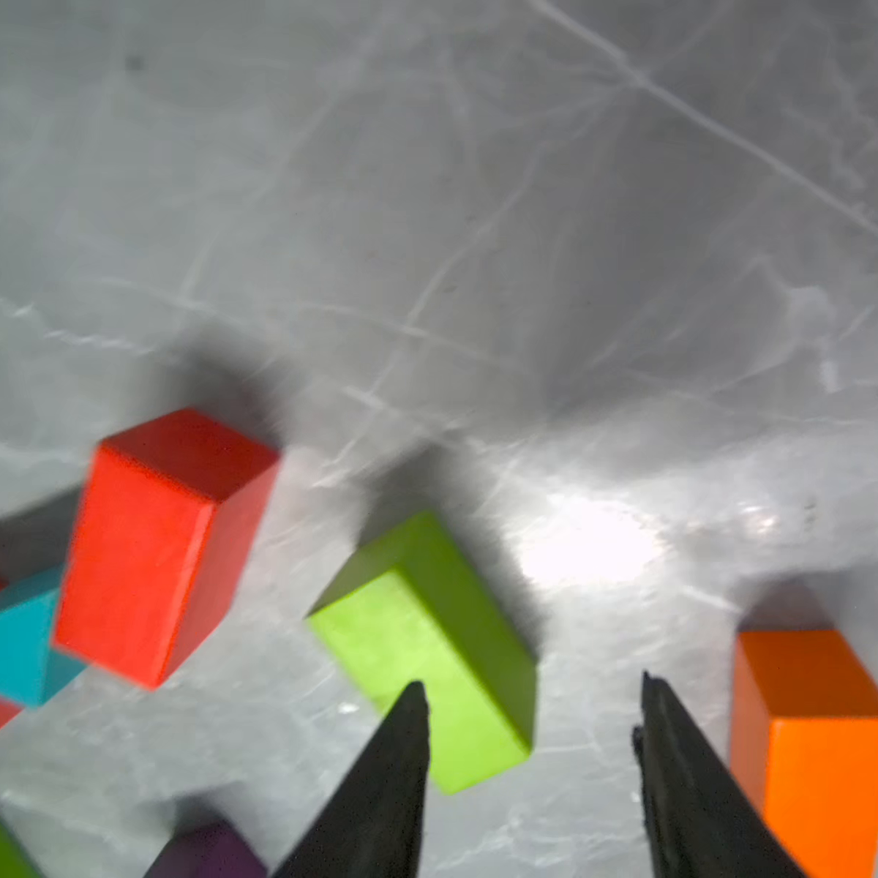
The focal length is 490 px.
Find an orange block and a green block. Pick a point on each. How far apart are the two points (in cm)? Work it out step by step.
Orange block: pixel (814, 715), depth ≈ 11.9 cm
Green block: pixel (409, 620), depth ≈ 11.8 cm
Difference across the image ≈ 10.0 cm
Depth difference = 11.9 - 11.8 = 0.1 cm
Distance = √(difference across the image² + depth difference²) = √(10.0² + 0.1²) = 10.0 cm
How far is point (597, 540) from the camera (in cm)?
14.2
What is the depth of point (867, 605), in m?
0.141
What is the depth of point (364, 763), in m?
0.076
